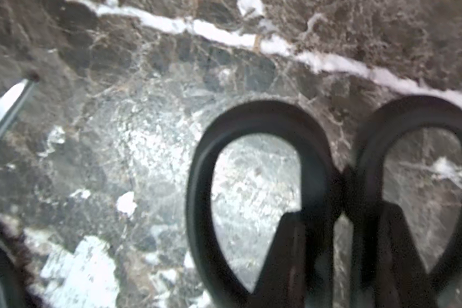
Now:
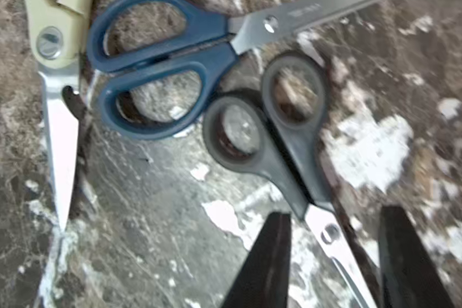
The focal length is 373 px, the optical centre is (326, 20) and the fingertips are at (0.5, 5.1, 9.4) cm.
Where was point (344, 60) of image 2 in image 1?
[8, 212]
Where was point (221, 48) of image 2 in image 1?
out of view
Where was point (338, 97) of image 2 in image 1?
[25, 249]
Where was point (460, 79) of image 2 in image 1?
[121, 171]
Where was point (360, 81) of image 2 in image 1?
[34, 224]
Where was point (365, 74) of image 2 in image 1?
[34, 215]
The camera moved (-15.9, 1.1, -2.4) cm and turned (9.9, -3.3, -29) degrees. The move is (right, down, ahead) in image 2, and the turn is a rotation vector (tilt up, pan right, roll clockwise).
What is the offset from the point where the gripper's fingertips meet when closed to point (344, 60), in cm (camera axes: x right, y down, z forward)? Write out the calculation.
Match in image 1: (8, 212)
Lens distortion: small
Without the rotation = (8, 212) rotated by (-9.9, 3.3, 29) degrees = (-45, 101)
Disparity in x = -45 − 344 = -389 px
Pixels from centre = -45 − 326 = -371 px
Depth = (focal length × move right − pixels from centre × move ahead) ÷ disparity = (373 × (-15.9) − (-371) × (-2.4)) ÷ (-389) = (-5930.7 − 890.4) ÷ (-389) = -6821.1 ÷ (-389) = 17.5 cm
Right of the camera ≈ 0.8 cm
Down from the camera ≈ 1.7 cm
From the fingertips = (right, down, depth) − fingertips = (0.8, 1.7, 17.5) − (0.5, 5.1, 9.4) = (0.3, -3.4, 8.1) cm
Would the fingertips close on that exact spot? no
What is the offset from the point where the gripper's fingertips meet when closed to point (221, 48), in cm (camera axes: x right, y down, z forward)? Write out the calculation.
Match in image 1: out of view, so can't triangulate
Estimated depth ≈ 17.7 cm
Right of the camera = (x − centre x) × depth ÷ focal length = (221 − 326) × 17.7 ÷ 373 = -5.0 cm
Down from the camera = (y − centre y) × depth ÷ focal length = (48 − 20) × 17.7 ÷ 373 = 1.3 cm
From the fingertips = (right, down, depth) − fingertips = (-5.0, 1.3, 17.7) − (0.5, 5.1, 9.4) = (-5.5, -3.8, 8.3) cm
Would the fingertips close on that exact spot? no
